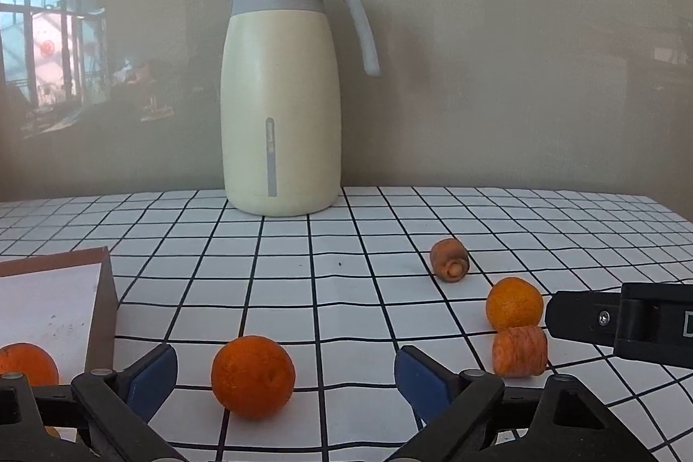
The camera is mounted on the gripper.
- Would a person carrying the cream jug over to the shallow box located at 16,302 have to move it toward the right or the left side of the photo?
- Left
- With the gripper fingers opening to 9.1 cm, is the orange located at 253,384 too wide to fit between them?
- No
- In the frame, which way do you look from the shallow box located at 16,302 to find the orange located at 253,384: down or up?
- Down
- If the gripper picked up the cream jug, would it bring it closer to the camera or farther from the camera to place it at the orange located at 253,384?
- Closer
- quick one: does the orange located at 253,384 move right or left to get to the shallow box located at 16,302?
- Left
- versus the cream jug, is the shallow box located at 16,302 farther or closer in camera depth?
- Closer
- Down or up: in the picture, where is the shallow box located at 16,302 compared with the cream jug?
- Down
